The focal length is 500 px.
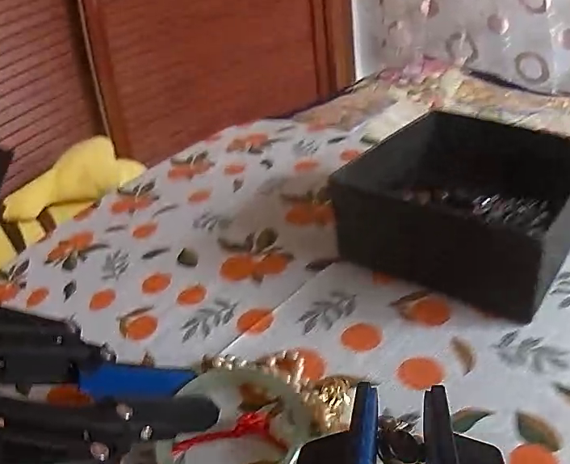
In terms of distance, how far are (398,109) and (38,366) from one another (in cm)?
117.9

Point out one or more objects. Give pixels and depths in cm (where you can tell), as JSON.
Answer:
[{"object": "yellow cloth", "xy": [73, 187], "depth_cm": 69.4}, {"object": "metallic chain", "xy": [485, 207]}]

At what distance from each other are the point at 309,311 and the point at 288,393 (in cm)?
6.5

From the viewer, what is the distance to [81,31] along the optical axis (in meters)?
0.883

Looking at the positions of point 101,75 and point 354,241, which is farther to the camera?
point 101,75

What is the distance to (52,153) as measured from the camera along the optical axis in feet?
3.001

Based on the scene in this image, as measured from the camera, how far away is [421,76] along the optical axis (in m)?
1.402

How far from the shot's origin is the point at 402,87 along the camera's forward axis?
135.2cm

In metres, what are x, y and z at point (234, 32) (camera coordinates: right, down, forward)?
(-0.141, -0.484, 1.152)

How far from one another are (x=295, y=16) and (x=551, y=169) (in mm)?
1153

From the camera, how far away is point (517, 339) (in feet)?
0.739

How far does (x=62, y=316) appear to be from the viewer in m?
0.316

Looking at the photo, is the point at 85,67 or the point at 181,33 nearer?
the point at 85,67

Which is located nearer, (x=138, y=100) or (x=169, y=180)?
(x=169, y=180)

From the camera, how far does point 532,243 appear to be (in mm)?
205

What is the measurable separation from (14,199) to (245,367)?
57.2 cm

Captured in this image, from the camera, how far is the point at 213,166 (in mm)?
465

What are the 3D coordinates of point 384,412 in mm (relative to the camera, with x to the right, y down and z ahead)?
(43, 80, 208)
